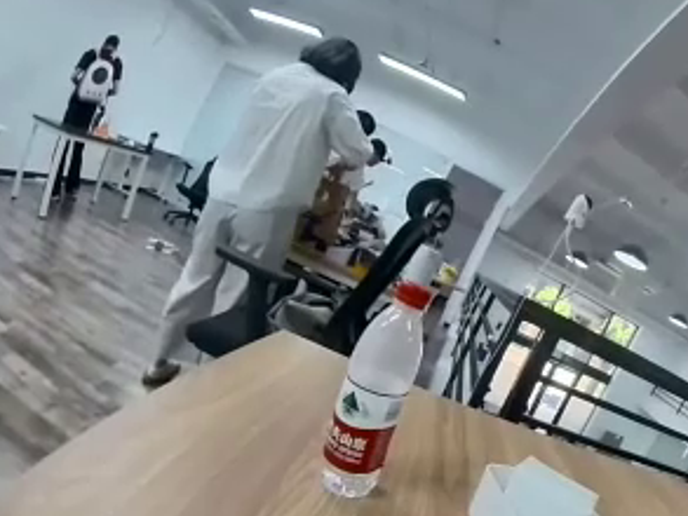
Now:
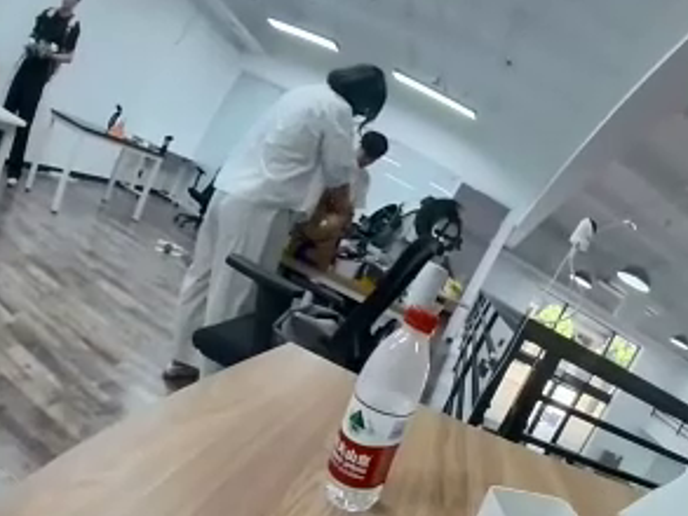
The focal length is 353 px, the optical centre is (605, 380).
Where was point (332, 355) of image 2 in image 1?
[327, 341]
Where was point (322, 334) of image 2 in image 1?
[317, 321]
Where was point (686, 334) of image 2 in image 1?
[684, 312]
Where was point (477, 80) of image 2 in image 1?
[466, 61]
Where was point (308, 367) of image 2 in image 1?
[302, 353]
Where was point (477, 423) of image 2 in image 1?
[477, 405]
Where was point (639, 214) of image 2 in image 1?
[635, 192]
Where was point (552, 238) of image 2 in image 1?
[547, 218]
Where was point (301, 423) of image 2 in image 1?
[296, 410]
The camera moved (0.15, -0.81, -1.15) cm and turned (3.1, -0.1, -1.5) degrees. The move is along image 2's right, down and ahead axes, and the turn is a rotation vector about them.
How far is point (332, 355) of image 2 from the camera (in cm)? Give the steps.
In image 1: (327, 341)
Lens distortion: too large to triangulate
Estimated depth ≈ 89.3 cm
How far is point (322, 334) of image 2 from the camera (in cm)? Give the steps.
In image 1: (317, 321)
Lens distortion: too large to triangulate
Estimated depth ≈ 91.3 cm
